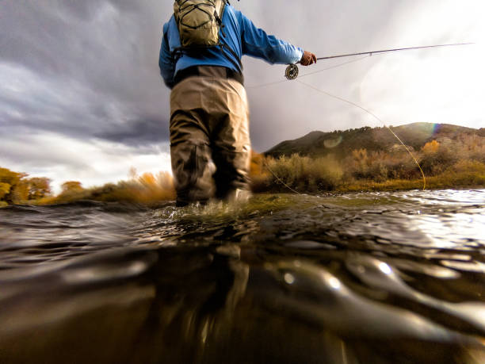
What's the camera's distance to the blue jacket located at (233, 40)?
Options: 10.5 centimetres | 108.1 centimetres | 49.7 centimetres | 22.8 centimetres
108.1 centimetres
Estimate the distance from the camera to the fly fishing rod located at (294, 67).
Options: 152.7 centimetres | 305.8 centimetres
152.7 centimetres
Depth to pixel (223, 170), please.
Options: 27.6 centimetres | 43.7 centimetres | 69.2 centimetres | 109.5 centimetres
109.5 centimetres
